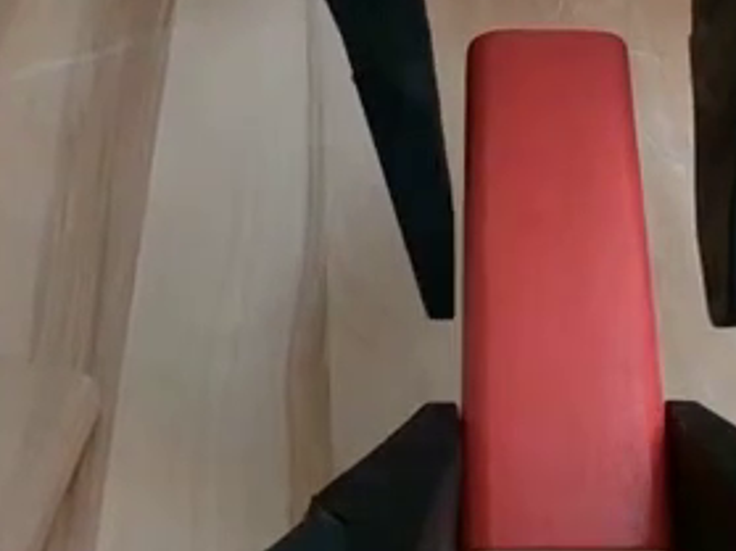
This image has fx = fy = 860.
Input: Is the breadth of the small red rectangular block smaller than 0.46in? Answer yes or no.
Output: no
